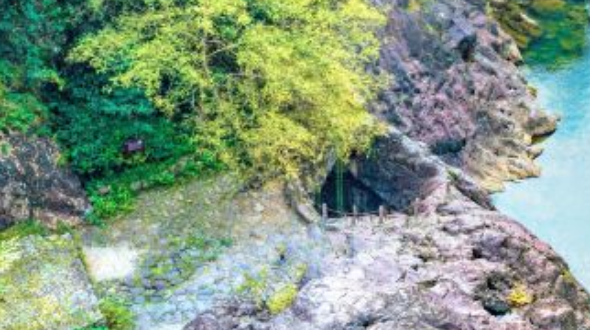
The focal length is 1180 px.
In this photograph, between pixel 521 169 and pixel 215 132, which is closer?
pixel 215 132

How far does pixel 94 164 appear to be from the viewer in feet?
135

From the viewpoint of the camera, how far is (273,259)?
39.1 meters

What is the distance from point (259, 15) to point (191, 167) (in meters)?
5.82

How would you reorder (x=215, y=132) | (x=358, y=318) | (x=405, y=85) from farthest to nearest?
(x=405, y=85), (x=215, y=132), (x=358, y=318)

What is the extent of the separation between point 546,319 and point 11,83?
761 inches

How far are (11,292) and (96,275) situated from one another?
8.70 feet

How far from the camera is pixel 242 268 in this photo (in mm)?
38766

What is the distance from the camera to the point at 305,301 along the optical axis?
1391 inches

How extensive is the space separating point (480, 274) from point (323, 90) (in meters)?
8.51

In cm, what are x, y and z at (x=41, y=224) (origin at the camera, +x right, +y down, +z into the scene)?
(-812, 196, 3943)

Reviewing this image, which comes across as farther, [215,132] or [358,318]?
[215,132]

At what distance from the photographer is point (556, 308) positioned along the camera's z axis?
3890 cm

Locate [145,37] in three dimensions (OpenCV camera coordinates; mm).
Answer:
(-4969, -4271, 41164)

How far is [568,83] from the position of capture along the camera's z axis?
180 ft

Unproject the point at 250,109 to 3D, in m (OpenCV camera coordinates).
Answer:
(-1.53, -1.94, 41.98)

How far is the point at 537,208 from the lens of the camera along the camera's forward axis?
47.2m

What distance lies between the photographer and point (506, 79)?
53.0 m

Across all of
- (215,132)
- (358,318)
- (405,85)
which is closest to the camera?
(358,318)

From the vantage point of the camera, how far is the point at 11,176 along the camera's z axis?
39.4 m

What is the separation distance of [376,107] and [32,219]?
578 inches

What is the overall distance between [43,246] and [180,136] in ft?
20.9
